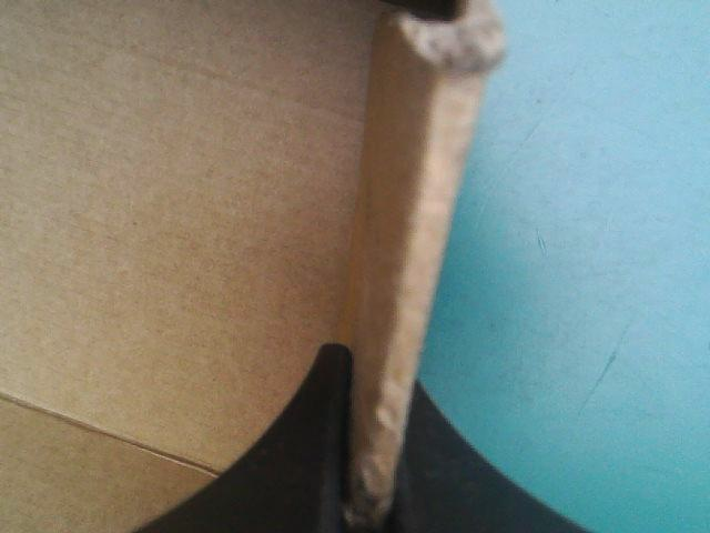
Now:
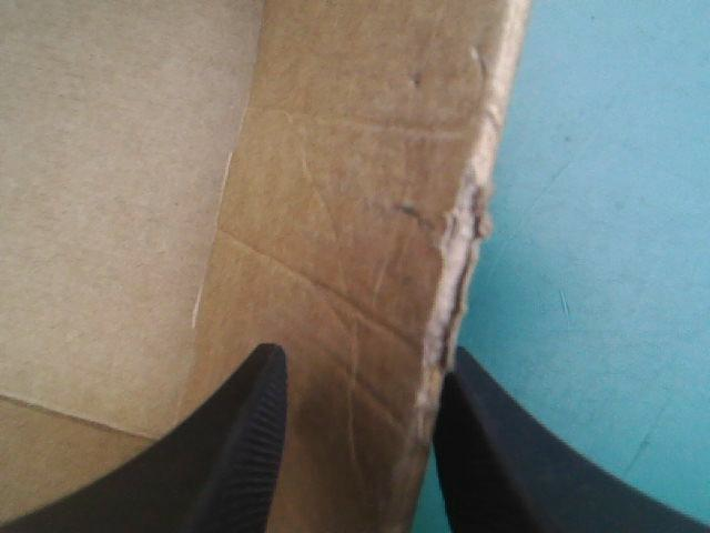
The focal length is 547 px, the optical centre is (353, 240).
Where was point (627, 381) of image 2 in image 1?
[595, 304]
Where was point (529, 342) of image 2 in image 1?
[512, 274]
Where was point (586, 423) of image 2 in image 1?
[562, 341]
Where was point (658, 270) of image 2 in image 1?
[618, 208]
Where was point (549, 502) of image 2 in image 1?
on the gripper
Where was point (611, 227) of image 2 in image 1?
[578, 173]
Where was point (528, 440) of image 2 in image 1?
on the gripper
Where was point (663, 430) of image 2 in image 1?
[628, 345]
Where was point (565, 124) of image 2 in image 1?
[537, 89]
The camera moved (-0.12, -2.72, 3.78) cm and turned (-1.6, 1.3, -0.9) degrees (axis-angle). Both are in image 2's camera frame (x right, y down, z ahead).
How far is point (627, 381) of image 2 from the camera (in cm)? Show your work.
Same point in image 1: (595, 304)
Lens distortion: small
Without the rotation = (595, 304) rotated by (1.6, -1.3, 0.9) degrees = (579, 292)
Parallax in y = 292 - 381 = -89 px
Pixels from centre = 292 - 240 = 52 px
Depth = (focal length × move down - pixels from centre × move ahead) / parallax = (547 × (-2.72) - 52 × 3.78) / (-89) = (-1487.84 - 196.56) / (-89) = -1684.4 / (-89) = 18.9 cm
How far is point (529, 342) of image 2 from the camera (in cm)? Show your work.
Same point in image 1: (512, 274)
Lens distortion: small
Without the rotation = (512, 274) rotated by (1.6, -1.3, 0.9) degrees = (498, 261)
Parallax in y = 261 - 342 = -81 px
Pixels from centre = 261 - 240 = 21 px
Depth = (focal length × move down - pixels from centre × move ahead) / parallax = (547 × (-2.72) - 21 × 3.78) / (-81) = (-1487.84 - 79.38) / (-81) = -1567.22 / (-81) = 19.3 cm
